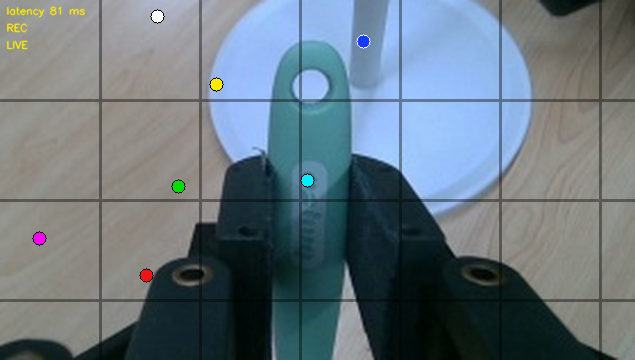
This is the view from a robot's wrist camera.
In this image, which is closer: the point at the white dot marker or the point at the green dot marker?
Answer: the point at the green dot marker
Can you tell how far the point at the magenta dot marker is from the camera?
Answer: approx. 295 millimeters
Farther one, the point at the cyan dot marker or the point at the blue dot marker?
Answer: the point at the blue dot marker
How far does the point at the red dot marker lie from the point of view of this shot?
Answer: approx. 285 millimeters
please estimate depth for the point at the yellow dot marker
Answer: approx. 334 millimeters
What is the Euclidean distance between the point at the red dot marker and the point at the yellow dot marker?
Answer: approx. 136 millimeters
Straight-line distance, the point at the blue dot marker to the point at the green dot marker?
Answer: approx. 146 millimeters
